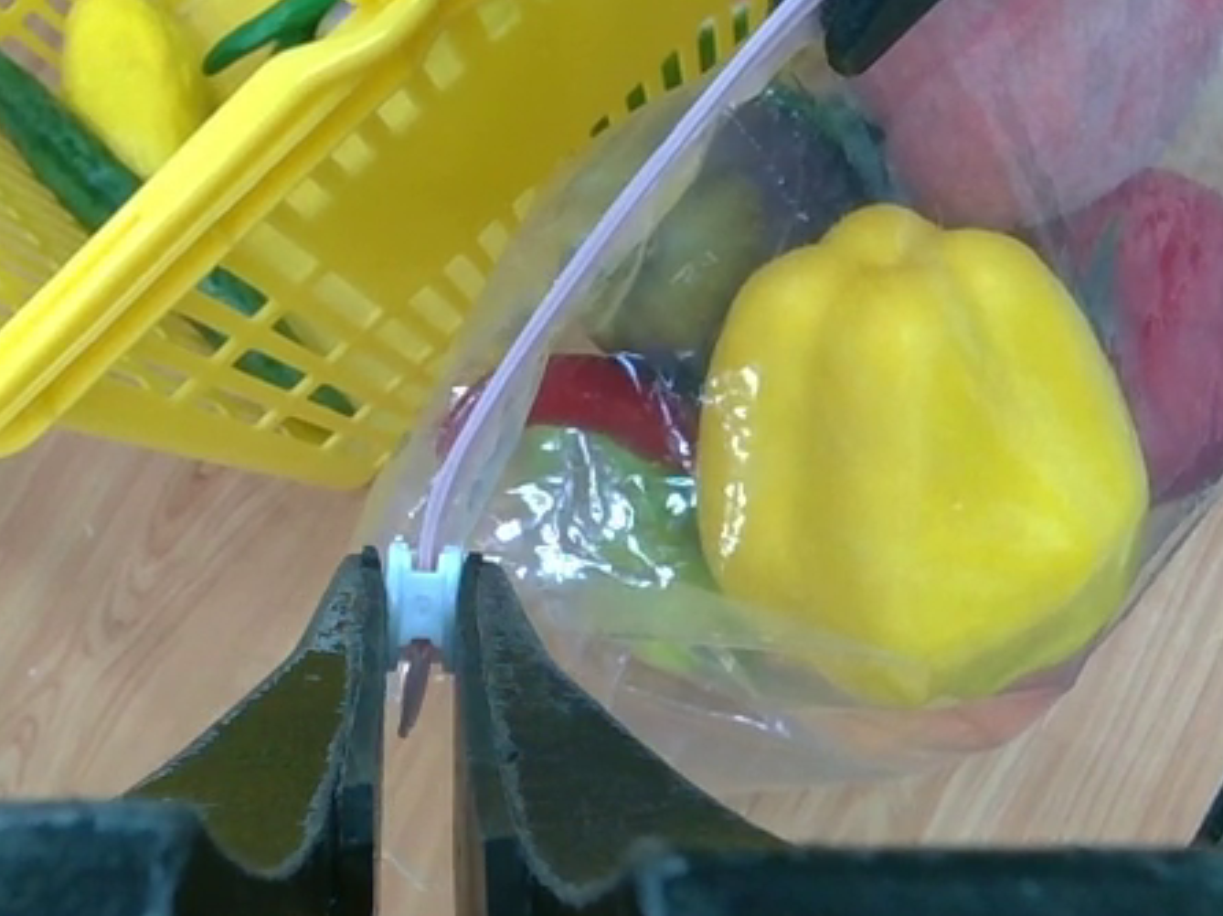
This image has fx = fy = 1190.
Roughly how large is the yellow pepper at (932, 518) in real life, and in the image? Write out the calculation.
Real size ≈ 8.8 cm
Endpoints: (806, 245), (1009, 683)
Size in the image = √((1009 - 806)² + (683 - 245)²) = 483 px
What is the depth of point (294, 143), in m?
0.250
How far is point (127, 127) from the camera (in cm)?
49.3
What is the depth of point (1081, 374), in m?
0.202
